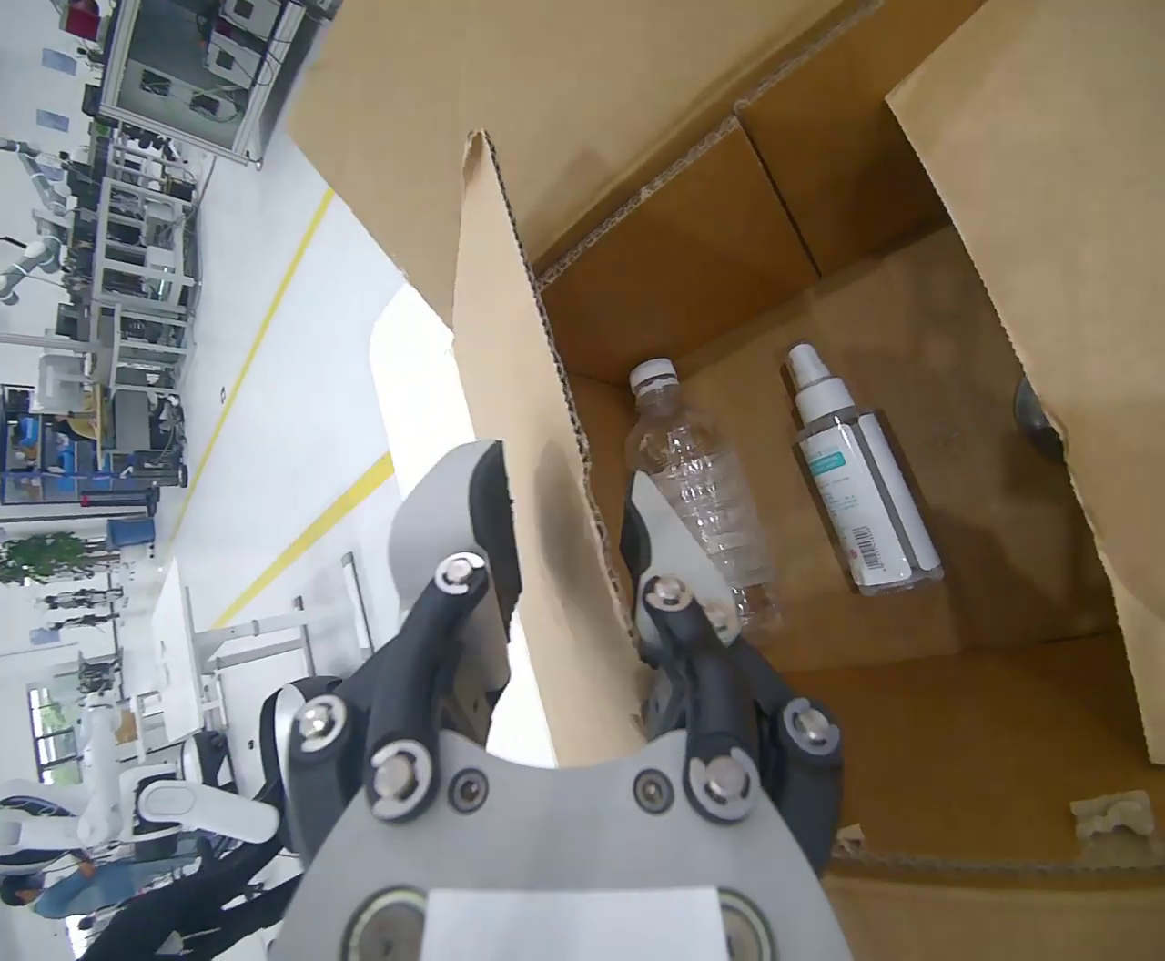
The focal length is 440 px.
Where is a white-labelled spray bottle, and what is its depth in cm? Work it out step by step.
Location: (864, 497)
Edges: (801, 343), (903, 589)
Apparent size = √((903 − 801)² + (589 − 343)²) = 266 px
Physical size ≈ 13.8 cm
Distance = focal length × physical size / apparent size = 440 × 13.8 / 266 = 22.8 cm
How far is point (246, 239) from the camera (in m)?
2.855
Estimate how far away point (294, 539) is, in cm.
231.3
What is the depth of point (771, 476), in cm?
27.1
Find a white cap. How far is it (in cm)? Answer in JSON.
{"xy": [653, 373], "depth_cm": 28.1}
